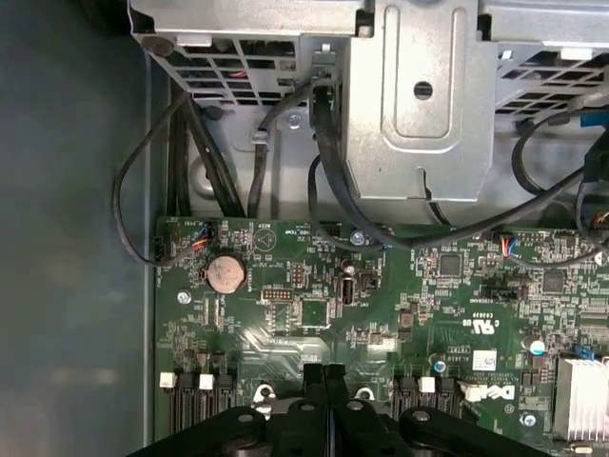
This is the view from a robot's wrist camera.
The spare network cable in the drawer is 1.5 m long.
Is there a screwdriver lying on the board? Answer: No, there's no screwdriver on the board.
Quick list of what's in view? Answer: Circuit board, cables, metal brackets, coin cell, heatsink, memory slots, gripper
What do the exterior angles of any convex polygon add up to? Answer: They always add up to 360 degrees, taking one at each vertex.
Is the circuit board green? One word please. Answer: Yes
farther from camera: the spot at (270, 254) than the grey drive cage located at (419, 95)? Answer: yes
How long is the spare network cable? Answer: 1.5 m
